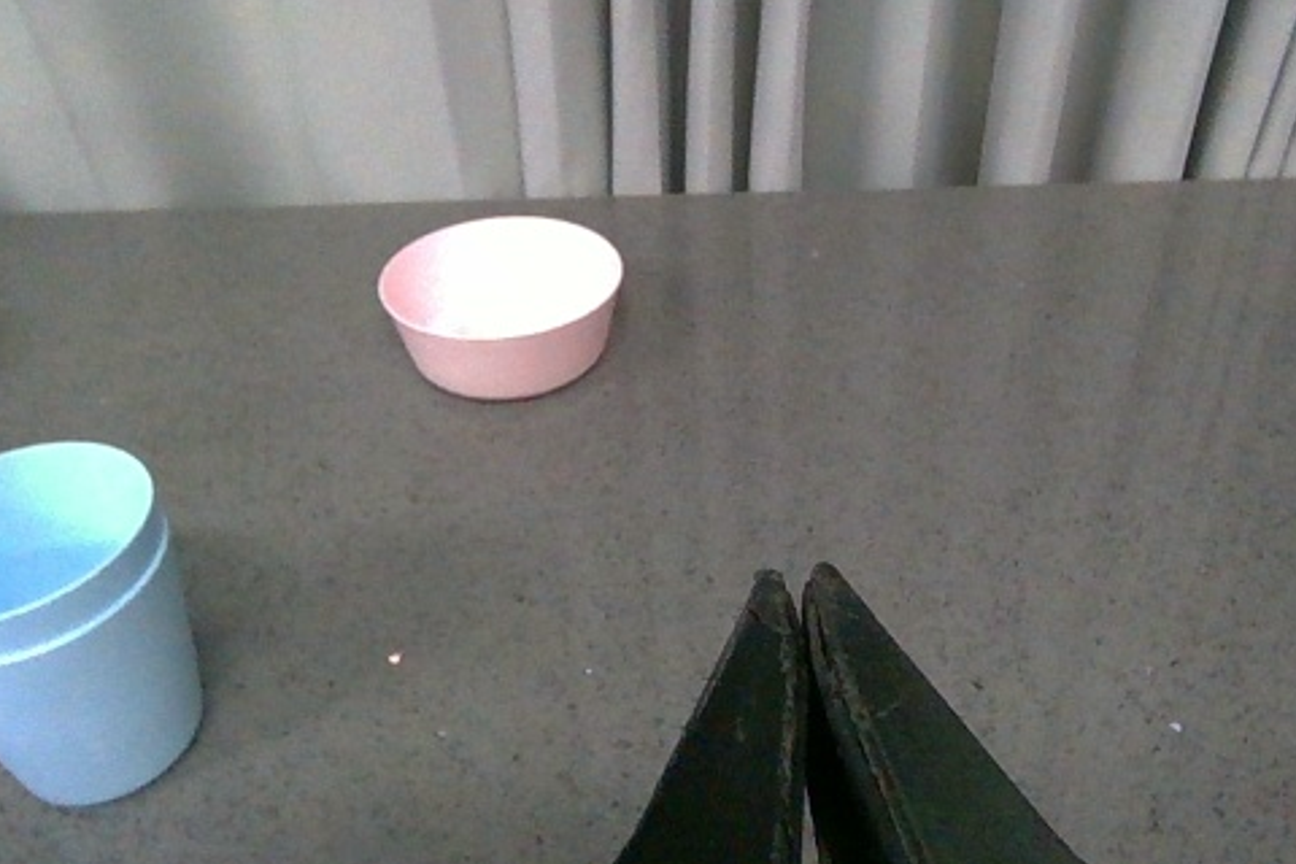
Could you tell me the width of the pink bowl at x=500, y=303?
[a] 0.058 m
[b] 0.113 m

b

